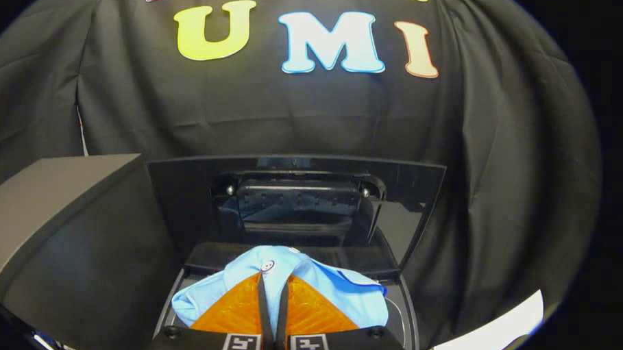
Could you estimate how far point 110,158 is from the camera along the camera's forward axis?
23.4cm

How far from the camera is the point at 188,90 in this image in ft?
2.231

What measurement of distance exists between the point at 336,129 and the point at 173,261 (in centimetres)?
65.3

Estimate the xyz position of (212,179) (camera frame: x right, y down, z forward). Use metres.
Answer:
(-0.111, 0.006, 0.238)

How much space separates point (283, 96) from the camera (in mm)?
716

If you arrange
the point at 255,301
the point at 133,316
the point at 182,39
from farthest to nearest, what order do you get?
the point at 182,39 → the point at 133,316 → the point at 255,301

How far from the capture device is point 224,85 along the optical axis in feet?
2.275

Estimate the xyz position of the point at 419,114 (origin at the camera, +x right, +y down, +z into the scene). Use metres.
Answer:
(0.424, -0.266, 0.768)

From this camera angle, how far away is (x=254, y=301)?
9.3 cm

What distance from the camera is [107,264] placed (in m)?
0.155

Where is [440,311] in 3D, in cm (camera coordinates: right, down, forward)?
(59.1, 64.7, 66.4)

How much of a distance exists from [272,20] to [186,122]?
54.9 cm

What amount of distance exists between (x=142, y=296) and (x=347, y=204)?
1.039ft

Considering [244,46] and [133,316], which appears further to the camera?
[244,46]

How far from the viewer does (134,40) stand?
1.724 ft

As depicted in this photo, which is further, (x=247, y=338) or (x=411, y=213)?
(x=411, y=213)

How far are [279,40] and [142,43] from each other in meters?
0.565

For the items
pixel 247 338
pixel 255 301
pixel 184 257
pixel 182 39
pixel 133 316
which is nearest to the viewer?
pixel 247 338

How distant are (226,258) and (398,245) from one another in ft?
0.821

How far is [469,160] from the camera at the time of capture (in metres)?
0.672

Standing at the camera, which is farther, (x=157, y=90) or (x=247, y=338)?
(x=157, y=90)

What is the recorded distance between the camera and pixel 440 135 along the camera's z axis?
2.680 feet

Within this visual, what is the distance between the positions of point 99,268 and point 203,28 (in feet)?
2.997
